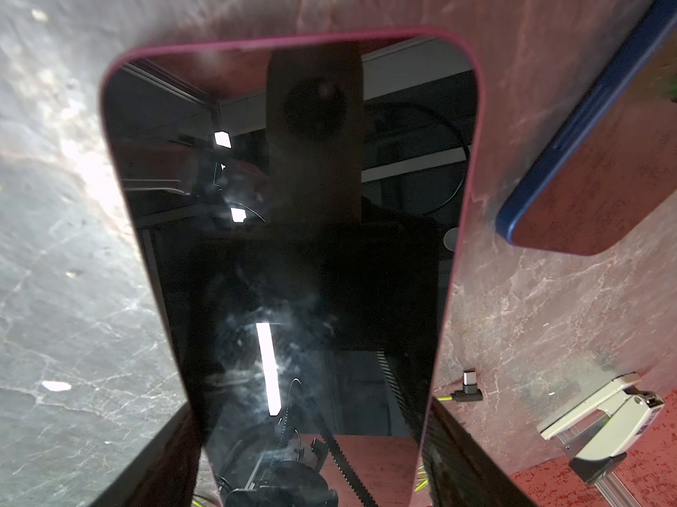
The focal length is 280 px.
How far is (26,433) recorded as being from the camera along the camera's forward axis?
10.9cm

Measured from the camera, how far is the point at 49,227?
0.065 meters

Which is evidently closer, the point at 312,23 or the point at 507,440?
the point at 312,23

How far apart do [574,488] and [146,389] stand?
92.1cm

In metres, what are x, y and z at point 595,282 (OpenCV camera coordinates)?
(0.147, 0.016, 0.181)

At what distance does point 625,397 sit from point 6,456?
52.1cm

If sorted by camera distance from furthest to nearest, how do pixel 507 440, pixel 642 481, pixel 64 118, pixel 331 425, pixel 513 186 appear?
pixel 642 481, pixel 507 440, pixel 513 186, pixel 331 425, pixel 64 118

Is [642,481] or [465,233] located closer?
[465,233]

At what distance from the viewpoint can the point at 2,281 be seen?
6.9 centimetres

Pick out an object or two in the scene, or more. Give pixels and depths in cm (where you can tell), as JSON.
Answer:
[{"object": "pink-edged phone", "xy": [293, 210]}, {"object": "loose angled plug", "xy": [469, 388], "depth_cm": 20.8}]

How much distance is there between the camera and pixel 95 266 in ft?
0.248

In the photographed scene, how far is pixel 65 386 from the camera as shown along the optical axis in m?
0.100

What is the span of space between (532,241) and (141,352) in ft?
0.518

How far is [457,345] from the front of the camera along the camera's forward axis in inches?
7.05

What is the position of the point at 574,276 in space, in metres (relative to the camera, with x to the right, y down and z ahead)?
(0.127, 0.012, 0.169)

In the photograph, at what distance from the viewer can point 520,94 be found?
3.45 inches

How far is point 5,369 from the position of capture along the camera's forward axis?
0.086 meters

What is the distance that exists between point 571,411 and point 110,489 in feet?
1.647
